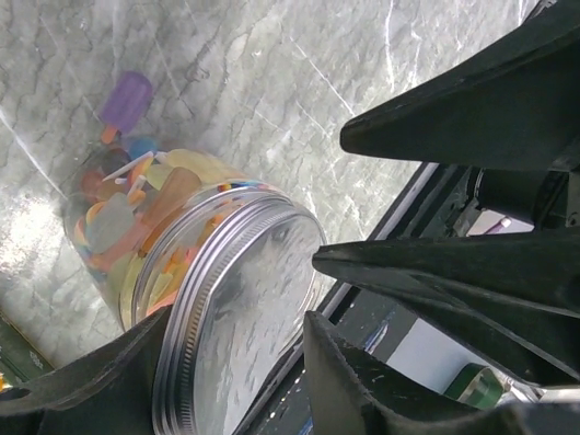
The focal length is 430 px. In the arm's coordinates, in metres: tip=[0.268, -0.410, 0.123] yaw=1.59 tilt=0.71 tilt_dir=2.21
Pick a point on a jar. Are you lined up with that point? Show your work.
Jar: at (172, 227)
Spot straight below the gripper: (239, 316)
Offset right in the picture ≈ -0.013 m
Offset up in the picture ≈ 0.030 m
Picture right, in the arm's axes = (cos(yaw), sin(yaw)) = (cos(1.59), sin(1.59)) = (-0.019, 1.000)
Picture up, in the arm's axes = (-sin(yaw), cos(yaw)) = (-1.000, -0.019)
Move = offset right * picture right + offset up * picture up = -0.013 * (-0.019, 1.000) + 0.030 * (-1.000, -0.019) = (-0.030, -0.014) m
Target = tip + move = (0.268, -0.410) + (-0.030, -0.014) = (0.238, -0.424) m
Length of the move = sqrt((-0.030)^2 + (-0.014)^2) = 0.033 m
Lined up (within 0.02 m)? 0.033 >= 0.02, so no
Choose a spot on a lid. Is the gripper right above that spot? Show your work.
Lid: at (247, 289)
Spot straight below the gripper: (239, 316)
Offset right in the picture ≈ -0.006 m
Offset up in the picture ≈ 0.020 m
Picture right, in the arm's axes = (cos(yaw), sin(yaw)) = (cos(1.59), sin(1.59)) = (-0.019, 1.000)
Picture up, in the arm's axes = (-sin(yaw), cos(yaw)) = (-1.000, -0.019)
Move = offset right * picture right + offset up * picture up = -0.006 * (-0.019, 1.000) + 0.020 * (-1.000, -0.019) = (-0.020, -0.006) m
Target = tip + move = (0.268, -0.410) + (-0.020, -0.006) = (0.248, -0.416) m
Length of the move = sqrt((-0.020)^2 + (-0.006)^2) = 0.021 m
Lined up (within 0.02 m)? 0.021 >= 0.02, so no
